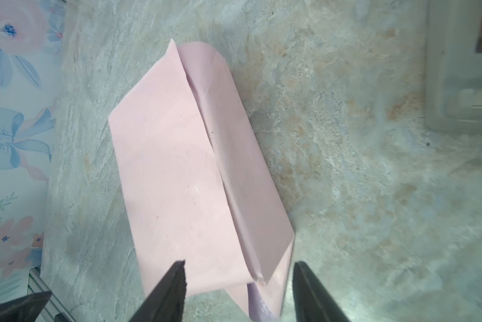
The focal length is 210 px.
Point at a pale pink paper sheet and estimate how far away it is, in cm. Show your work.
Pixel: (187, 150)
Endpoints: (171, 41), (224, 288)
Apparent size = √((224 − 171)² + (288 − 41)²) = 253 px
Actual size ≈ 20.8 cm
Distance from the camera = focal length × actual size ÷ apparent size = 210 × 20.8 ÷ 253 = 17.3 cm
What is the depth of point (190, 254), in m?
0.18
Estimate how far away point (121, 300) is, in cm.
36.4
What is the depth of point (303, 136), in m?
0.21
